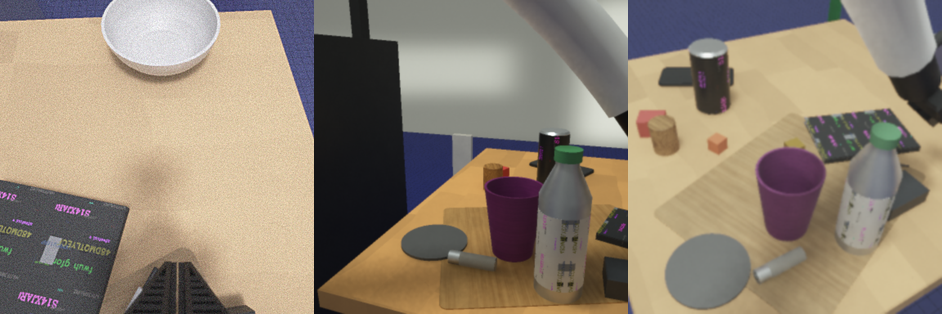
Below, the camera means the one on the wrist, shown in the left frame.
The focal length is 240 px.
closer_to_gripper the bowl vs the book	The book
